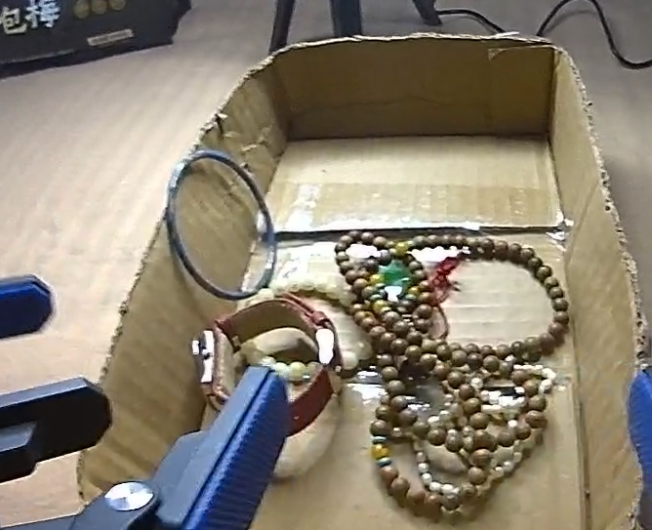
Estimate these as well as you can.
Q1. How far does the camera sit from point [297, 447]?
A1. Point [297, 447] sits about 9.0 inches away.

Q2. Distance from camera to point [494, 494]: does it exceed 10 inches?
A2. No.

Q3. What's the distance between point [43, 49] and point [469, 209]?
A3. The distance is about 17.5 inches.

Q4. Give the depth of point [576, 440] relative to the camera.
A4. I'd estimate 7.9 inches.

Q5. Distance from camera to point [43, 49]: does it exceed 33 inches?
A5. No.

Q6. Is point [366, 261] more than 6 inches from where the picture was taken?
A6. Yes.

